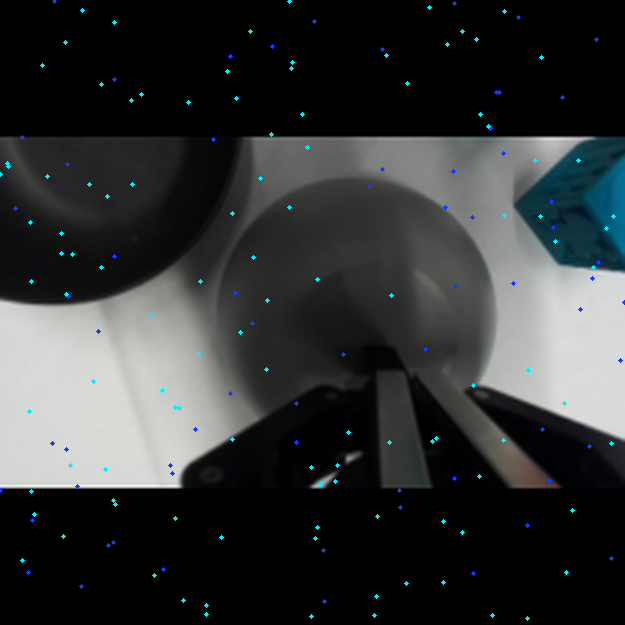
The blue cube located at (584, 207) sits 6.9 inches from the camera.
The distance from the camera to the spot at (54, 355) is 8.4 inches.
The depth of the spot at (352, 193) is 7.2 inches.
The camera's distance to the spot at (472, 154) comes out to 8.3 inches.
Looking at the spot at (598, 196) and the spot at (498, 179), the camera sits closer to the spot at (598, 196).
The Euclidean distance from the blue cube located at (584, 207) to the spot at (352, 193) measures 4.8 inches.
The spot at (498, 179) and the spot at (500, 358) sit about 4.8 inches from each other.
